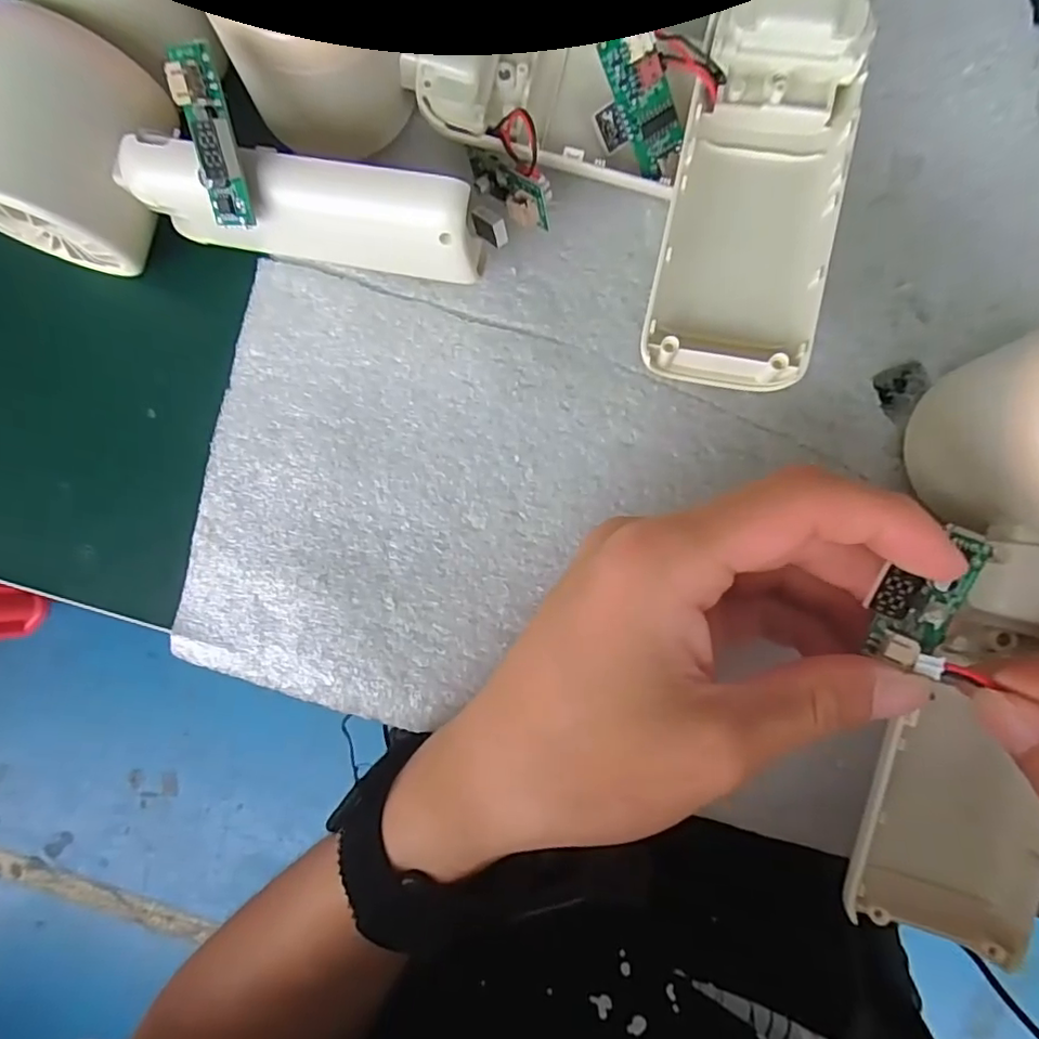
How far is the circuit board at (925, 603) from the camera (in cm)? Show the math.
Edge pixels: (953, 525), (896, 664)
Real size ~ 3.6 cm
Apparent size = sqrt((953 - 896)**2 + (664 - 525)**2) = 150 px
Focal length ~ 610 px
Depth = focal length * real size / apparent size = 610 * 3.6 / 150 = 14.6 cm
